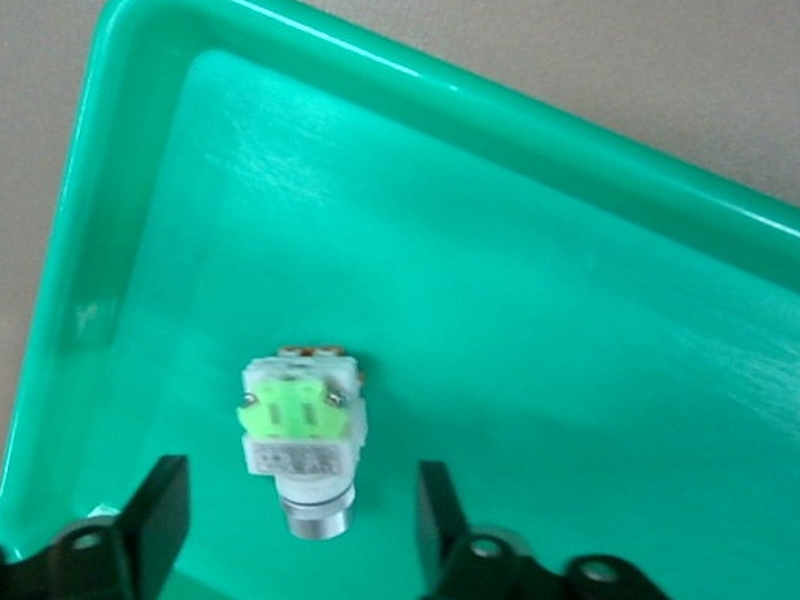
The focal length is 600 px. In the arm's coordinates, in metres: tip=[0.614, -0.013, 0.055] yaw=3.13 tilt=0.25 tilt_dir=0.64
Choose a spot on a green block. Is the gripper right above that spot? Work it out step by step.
Green block: pixel (302, 431)
Going straight down, the gripper lands at: (325, 454)
Error right in the image ≈ -0.007 m
Error up in the image ≈ 0.008 m
Image right, in the arm's axes = (cos(yaw), sin(yaw)) = (cos(3.13), sin(3.13)) = (-1.000, 0.012)
Image up, in the arm's axes = (-sin(yaw), cos(yaw)) = (-0.012, -1.000)
Move = error right * image right + error up * image up = -0.007 * (-1.000, 0.012) + 0.008 * (-0.012, -1.000) = (0.007, -0.008) m
Goal = tip + move = (0.614, -0.013) + (0.007, -0.008) = (0.621, -0.021) m
Distance to move = sqrt(0.007^2 + (-0.008)^2) = 0.011 m
Lined up (within 0.02 m)? 0.011 < 0.02, so yes
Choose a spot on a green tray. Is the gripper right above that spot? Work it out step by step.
Green tray: pixel (134, 186)
Going straight down, the gripper lands at: (325, 454)
Error right in the image ≈ -0.070 m
Error up in the image ≈ 0.084 m
Image right, in the arm's axes = (cos(yaw), sin(yaw)) = (cos(3.13), sin(3.13)) = (-1.000, 0.012)
Image up, in the arm's axes = (-sin(yaw), cos(yaw)) = (-0.012, -1.000)
Move = error right * image right + error up * image up = -0.070 * (-1.000, 0.012) + 0.084 * (-0.012, -1.000) = (0.069, -0.085) m
Goal = tip + move = (0.614, -0.013) + (0.069, -0.085) = (0.683, -0.098) m
Distance to move = sqrt(0.069^2 + (-0.085)^2) = 0.109 m
Lined up (within 0.02 m)? 0.109 >= 0.02, so no
